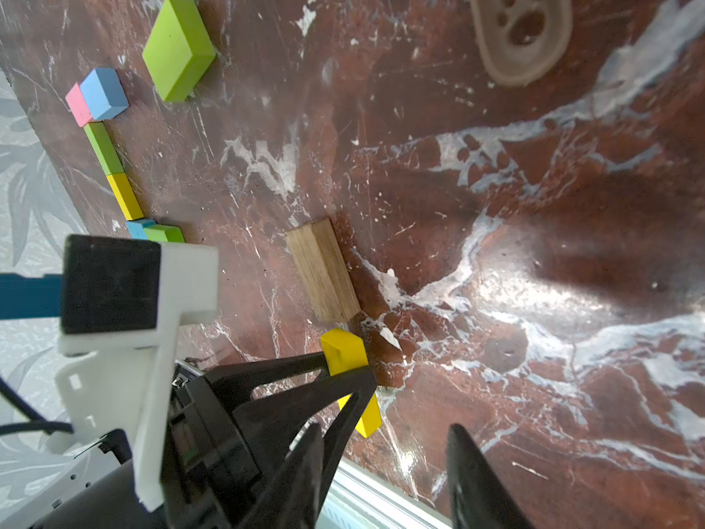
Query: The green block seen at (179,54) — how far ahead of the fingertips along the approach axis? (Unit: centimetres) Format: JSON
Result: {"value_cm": 15.0}
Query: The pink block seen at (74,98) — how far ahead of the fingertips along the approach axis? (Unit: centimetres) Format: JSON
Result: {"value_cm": 28.4}
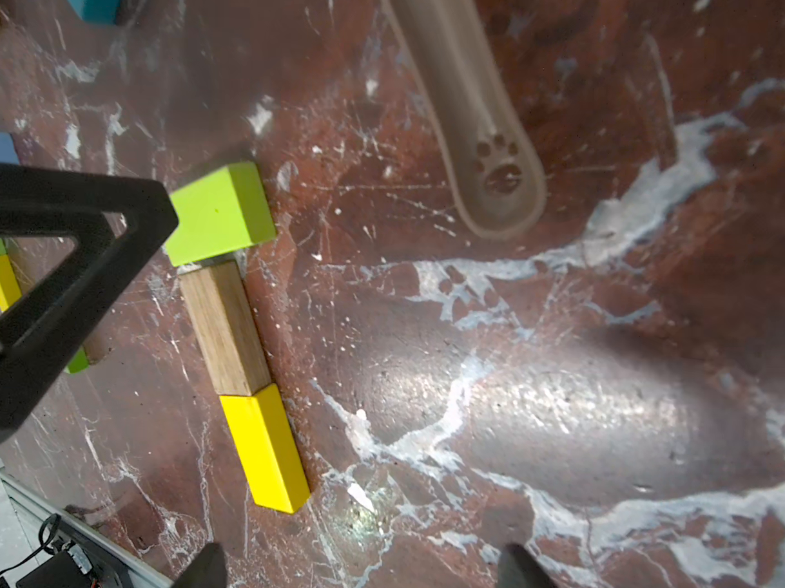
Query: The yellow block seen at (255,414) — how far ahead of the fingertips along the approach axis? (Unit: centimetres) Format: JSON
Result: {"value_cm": 10.4}
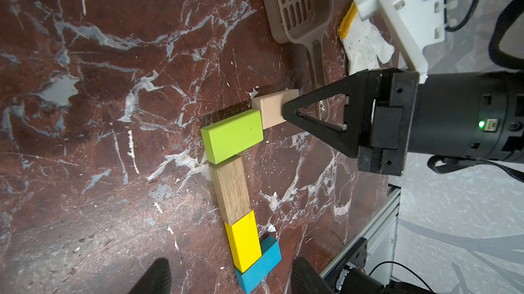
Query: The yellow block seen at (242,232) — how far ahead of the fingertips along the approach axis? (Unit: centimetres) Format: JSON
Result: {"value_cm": 10.0}
